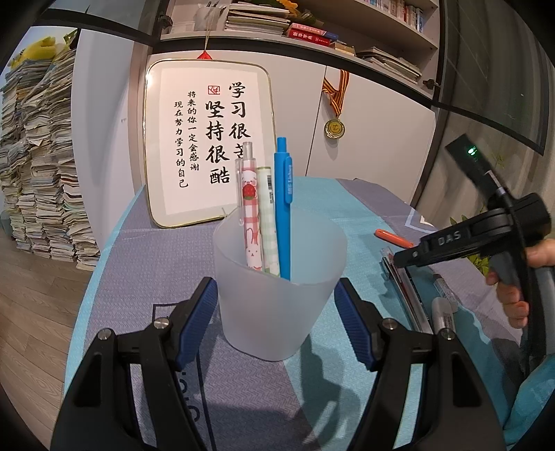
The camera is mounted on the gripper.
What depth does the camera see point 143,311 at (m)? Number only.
0.144
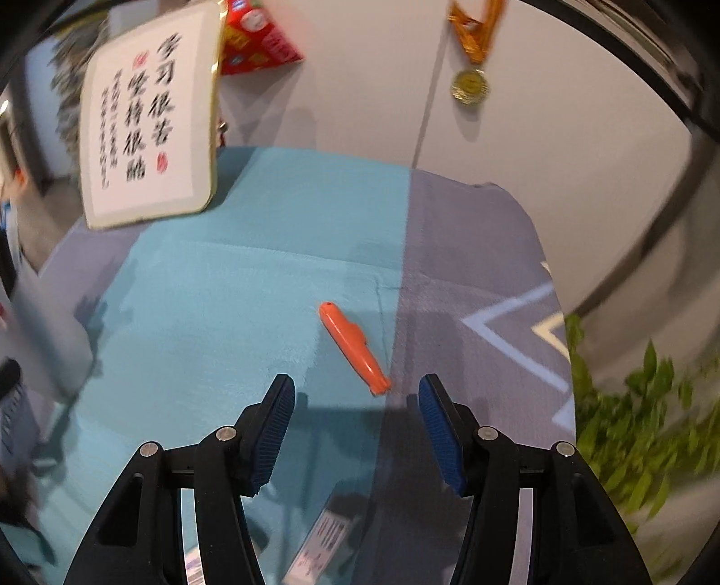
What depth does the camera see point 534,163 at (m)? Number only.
0.362
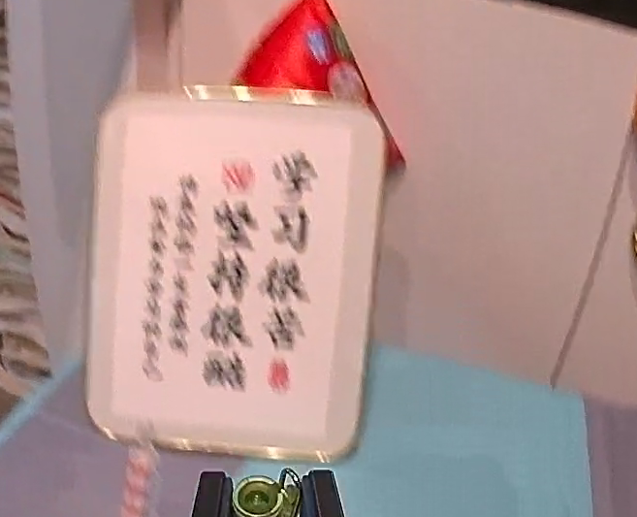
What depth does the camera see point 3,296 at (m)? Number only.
1.052
